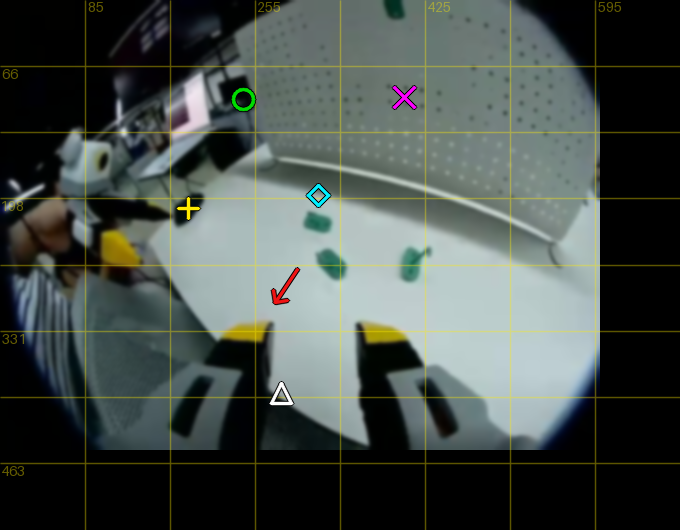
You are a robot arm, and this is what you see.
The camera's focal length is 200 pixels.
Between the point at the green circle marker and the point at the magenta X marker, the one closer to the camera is the point at the magenta X marker.
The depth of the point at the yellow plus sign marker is 39.9 centimetres.
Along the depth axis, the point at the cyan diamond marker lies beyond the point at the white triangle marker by 20.9 centimetres.
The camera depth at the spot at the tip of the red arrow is 22.7 centimetres.
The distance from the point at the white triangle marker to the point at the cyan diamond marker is 31.2 centimetres.
